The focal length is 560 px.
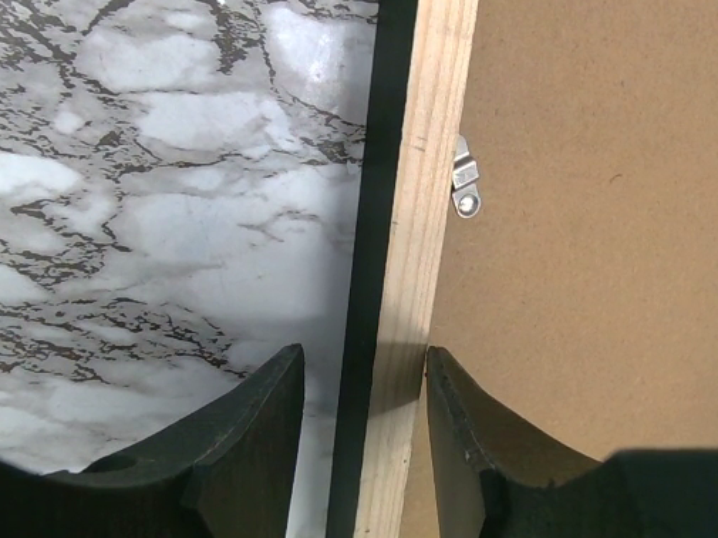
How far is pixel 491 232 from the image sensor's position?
0.515 ft

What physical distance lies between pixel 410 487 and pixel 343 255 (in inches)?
3.35

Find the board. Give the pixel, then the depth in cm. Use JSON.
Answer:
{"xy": [640, 197], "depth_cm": 17.1}

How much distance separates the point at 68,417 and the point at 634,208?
17.0cm

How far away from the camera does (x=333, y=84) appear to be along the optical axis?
0.445 feet

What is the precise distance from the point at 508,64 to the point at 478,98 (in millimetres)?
12

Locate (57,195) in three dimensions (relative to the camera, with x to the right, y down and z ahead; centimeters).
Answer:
(-6.4, -1.5, 12.1)

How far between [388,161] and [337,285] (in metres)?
0.04

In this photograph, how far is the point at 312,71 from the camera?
13.3 cm

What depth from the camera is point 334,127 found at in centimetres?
13.9

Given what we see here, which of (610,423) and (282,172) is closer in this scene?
(282,172)

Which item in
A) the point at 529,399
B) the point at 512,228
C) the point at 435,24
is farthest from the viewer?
the point at 529,399

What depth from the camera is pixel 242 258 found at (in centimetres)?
14.0

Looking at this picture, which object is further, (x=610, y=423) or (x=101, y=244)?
(x=610, y=423)

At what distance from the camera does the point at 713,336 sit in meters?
0.21

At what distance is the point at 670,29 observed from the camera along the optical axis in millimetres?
157

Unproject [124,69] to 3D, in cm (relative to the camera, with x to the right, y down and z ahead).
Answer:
(-4.8, -4.1, 11.9)

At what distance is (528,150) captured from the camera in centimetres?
15.3
